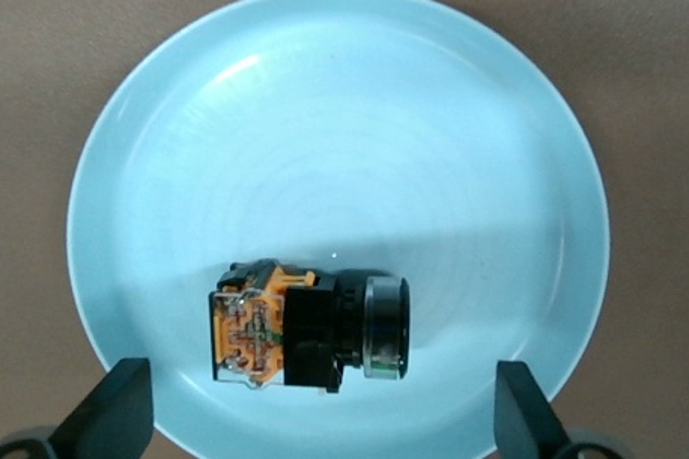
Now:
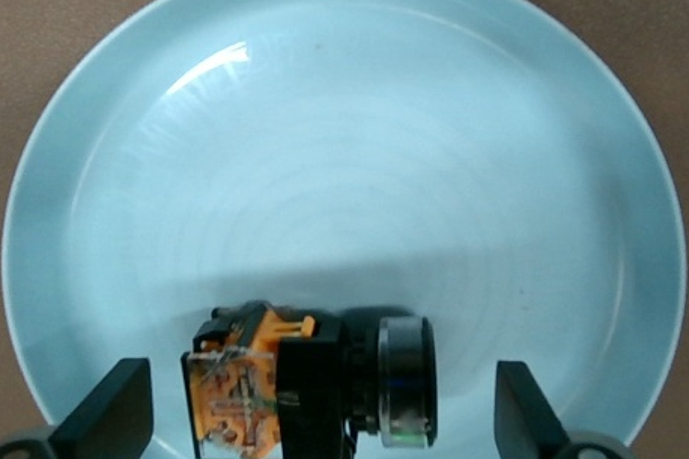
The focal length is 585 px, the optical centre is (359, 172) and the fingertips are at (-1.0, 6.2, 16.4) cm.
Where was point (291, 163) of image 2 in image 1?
[303, 148]
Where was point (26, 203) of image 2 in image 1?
[91, 168]
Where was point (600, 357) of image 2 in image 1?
[543, 319]
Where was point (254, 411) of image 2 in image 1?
[264, 342]
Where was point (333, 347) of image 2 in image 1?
[329, 295]
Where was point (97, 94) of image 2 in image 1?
[153, 84]
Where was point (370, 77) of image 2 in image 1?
[372, 84]
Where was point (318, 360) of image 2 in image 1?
[316, 304]
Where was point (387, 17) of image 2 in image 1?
[388, 38]
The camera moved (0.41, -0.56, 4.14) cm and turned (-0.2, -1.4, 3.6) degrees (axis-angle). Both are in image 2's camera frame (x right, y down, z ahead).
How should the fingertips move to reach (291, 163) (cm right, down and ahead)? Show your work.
Same point in image 1: (303, 148)
Lens distortion: small
Without the rotation = (303, 148) rotated by (0.2, 1.4, -3.6) degrees = (316, 149)
Shift in x = 316 - 291 = 25 px
Pixels from centre = 316 - 359 = -43 px
Depth = (focal length × move right - pixels from centre × move ahead) / shift = (585 × 0.41 - (-43) × 4.14) / 25 = (239.85 - (-178.02)) / 25 = 417.87 / 25 = 16.7 cm
Right of the camera = (x - centre x) × depth / focal length = (291 - 359) × 16.7 / 585 = -1.9 cm
Down from the camera = (y - centre y) × depth / focal length = (163 - 172) × 16.7 / 585 = -0.3 cm
From the fingertips = (right, down, depth) - fingertips = (-1.9, -0.3, 16.7) - (-1.0, 6.2, 16.4) = (-0.9, -6.5, 0.3) cm
Between the fingers? no
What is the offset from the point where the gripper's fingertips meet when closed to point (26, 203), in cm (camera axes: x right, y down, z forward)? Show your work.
Same point in image 1: (91, 168)
Lens distortion: small
Without the rotation = (91, 168) rotated by (0.2, 1.4, -3.6) degrees = (108, 182)
Shift in x = 108 - 26 = 82 px
Pixels from centre = 108 - 359 = -251 px
Depth = (focal length × move right - pixels from centre × move ahead) / shift = (585 × 0.41 - (-251) × 4.14) / 82 = (239.85 - (-1039.14)) / 82 = 1278.99 / 82 = 15.6 cm
Right of the camera = (x - centre x) × depth / focal length = (26 - 359) × 15.6 / 585 = -8.9 cm
Down from the camera = (y - centre y) × depth / focal length = (203 - 172) × 15.6 / 585 = 0.8 cm
From the fingertips = (right, down, depth) - fingertips = (-8.9, 0.8, 15.6) - (-1.0, 6.2, 16.4) = (-7.9, -5.4, -0.8) cm
Between the fingers? no
